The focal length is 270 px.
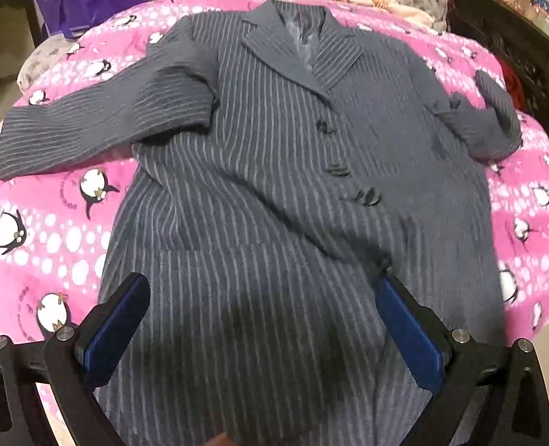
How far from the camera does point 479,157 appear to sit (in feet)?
1.070

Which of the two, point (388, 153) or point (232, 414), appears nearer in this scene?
point (232, 414)

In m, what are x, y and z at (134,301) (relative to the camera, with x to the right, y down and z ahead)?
(-0.053, 0.031, 0.091)

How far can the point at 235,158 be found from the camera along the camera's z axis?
24.9 cm

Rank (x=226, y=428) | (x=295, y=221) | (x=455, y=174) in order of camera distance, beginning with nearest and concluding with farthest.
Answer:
1. (x=226, y=428)
2. (x=295, y=221)
3. (x=455, y=174)

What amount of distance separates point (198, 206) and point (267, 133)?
120mm

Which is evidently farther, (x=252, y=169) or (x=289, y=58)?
(x=289, y=58)

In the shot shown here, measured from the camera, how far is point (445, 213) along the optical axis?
21.4 cm

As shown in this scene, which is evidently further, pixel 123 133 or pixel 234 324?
pixel 123 133

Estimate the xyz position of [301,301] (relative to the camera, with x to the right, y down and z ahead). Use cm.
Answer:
(2.0, 5.7, 19.2)

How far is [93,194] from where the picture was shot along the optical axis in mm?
225

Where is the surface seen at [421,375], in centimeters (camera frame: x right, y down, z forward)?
(4.8, 5.1, 6.9)

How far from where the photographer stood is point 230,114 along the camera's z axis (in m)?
0.285

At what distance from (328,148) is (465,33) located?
1260 millimetres

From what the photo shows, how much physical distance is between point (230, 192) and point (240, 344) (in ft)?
0.404

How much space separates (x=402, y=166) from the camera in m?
0.286

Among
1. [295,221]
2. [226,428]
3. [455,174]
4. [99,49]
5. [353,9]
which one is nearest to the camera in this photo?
[226,428]

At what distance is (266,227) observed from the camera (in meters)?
0.212

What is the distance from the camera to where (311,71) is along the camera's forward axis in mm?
340

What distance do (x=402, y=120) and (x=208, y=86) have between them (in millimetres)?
255

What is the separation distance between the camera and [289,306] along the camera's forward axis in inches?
7.48

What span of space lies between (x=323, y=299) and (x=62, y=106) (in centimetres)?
38.3

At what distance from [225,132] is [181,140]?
0.049 m
